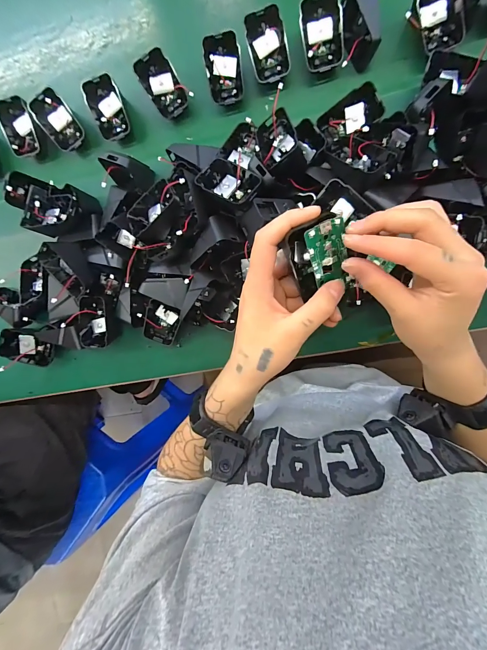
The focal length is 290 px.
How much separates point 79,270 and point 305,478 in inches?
13.18

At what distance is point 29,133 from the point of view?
1.372 feet

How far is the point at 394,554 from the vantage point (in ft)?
0.568

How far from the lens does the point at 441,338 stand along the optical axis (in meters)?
0.207

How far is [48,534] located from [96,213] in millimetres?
595

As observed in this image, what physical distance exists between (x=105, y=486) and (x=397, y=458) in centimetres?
68.4

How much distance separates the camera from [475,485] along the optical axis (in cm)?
20.4

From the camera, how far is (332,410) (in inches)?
14.10

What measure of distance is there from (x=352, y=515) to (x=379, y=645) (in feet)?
0.212

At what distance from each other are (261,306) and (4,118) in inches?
18.33

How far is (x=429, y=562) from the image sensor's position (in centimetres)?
16.7

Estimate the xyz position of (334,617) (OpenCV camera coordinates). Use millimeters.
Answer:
(47, 147, 153)

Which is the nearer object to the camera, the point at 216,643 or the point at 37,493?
the point at 216,643

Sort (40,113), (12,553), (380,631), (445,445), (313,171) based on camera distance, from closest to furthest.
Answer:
(380,631) → (445,445) → (313,171) → (40,113) → (12,553)

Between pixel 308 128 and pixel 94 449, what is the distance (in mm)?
783

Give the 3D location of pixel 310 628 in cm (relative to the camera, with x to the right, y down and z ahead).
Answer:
(3.5, 15.2, 15.4)

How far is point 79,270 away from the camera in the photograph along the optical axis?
36.1 cm

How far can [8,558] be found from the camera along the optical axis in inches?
20.41

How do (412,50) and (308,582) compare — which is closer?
(308,582)

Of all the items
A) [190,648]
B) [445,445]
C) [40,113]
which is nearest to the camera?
[190,648]

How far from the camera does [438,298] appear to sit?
19.1cm

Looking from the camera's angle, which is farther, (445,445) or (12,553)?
(12,553)

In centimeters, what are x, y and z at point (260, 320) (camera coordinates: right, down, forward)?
(1.4, -0.4, 22.8)
